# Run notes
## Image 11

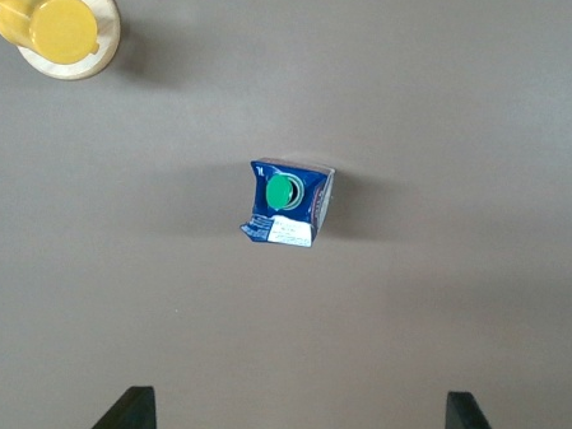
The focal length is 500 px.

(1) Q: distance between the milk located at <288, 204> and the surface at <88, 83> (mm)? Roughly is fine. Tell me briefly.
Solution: Estimated: 365 millimetres.
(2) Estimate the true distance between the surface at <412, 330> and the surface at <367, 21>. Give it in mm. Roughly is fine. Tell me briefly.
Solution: It's about 402 millimetres.
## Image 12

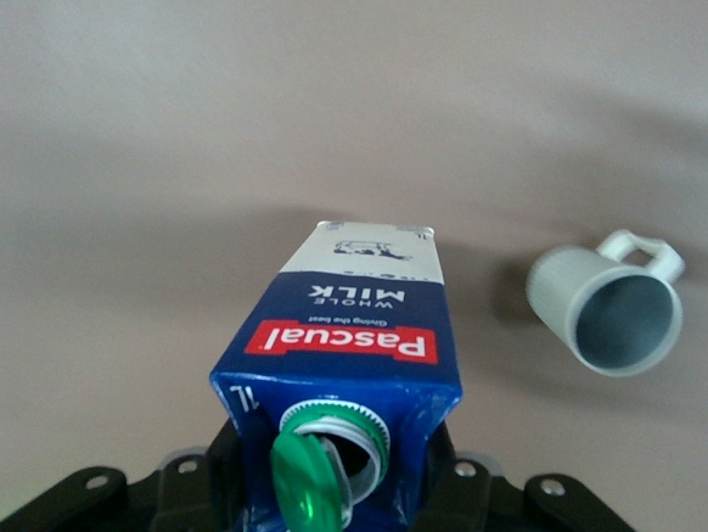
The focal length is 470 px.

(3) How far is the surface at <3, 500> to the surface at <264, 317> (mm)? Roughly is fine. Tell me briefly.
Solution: Roughly 512 millimetres in a straight line.
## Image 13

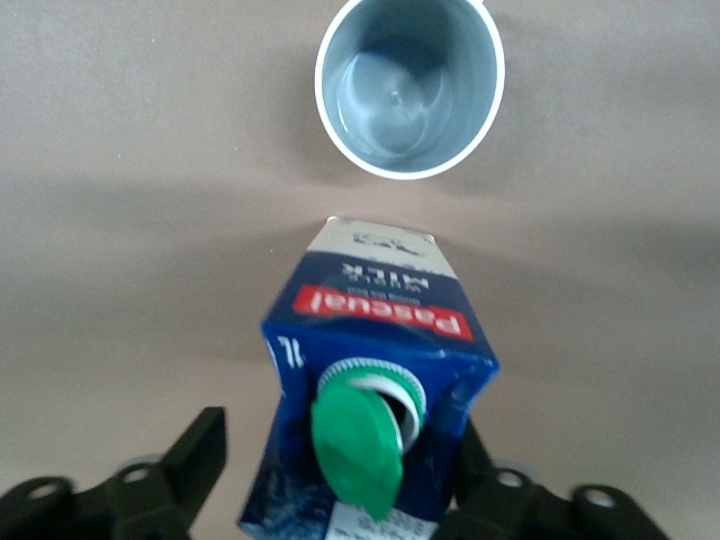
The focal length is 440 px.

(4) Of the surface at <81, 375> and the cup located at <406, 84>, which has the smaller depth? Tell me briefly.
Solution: The cup located at <406, 84> is closer to the camera.
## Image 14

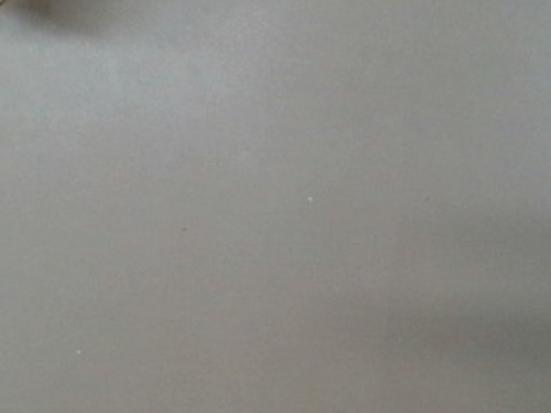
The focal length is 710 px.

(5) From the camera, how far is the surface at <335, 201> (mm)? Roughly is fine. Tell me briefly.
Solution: The surface at <335, 201> sits about 628 millimetres away.
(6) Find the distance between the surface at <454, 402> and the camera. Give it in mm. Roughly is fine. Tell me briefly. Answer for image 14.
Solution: I'd say 642 millimetres.
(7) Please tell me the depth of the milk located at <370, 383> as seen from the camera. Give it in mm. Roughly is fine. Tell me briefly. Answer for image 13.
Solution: It's about 113 millimetres away.
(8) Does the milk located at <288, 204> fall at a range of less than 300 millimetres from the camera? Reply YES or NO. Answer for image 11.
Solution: NO
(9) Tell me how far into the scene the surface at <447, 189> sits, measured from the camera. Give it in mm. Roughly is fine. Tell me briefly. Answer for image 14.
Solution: I'd estimate 620 millimetres.
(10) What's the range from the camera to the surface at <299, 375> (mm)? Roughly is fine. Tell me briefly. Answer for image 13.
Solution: 120 millimetres from the camera.
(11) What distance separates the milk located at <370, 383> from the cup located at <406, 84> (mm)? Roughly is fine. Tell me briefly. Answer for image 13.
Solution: Estimated: 218 millimetres.
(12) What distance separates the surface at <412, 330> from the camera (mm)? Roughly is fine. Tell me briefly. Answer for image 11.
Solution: Maybe 647 millimetres.
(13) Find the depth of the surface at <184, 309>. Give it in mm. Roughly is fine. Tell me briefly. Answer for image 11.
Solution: Estimated at 679 millimetres.
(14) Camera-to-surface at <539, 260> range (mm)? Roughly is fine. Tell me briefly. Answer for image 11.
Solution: Somewhere near 616 millimetres.
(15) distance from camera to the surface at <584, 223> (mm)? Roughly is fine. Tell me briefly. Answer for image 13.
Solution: It's roughly 299 millimetres from the lens.
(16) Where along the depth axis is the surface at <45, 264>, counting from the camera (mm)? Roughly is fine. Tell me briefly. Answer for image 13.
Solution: The camera is 312 millimetres from the surface at <45, 264>.
